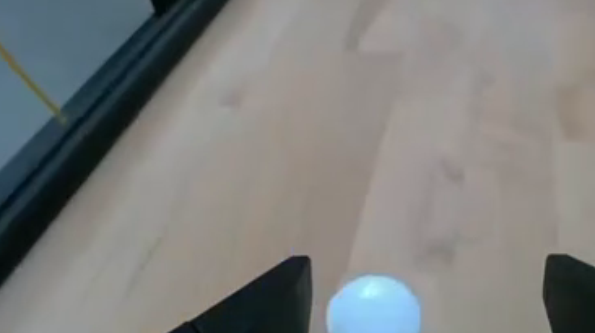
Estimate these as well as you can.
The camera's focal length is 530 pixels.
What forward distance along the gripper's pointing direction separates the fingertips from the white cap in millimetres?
5 millimetres.
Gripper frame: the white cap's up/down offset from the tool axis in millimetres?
12 millimetres down.
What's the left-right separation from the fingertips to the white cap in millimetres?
11 millimetres to the left.
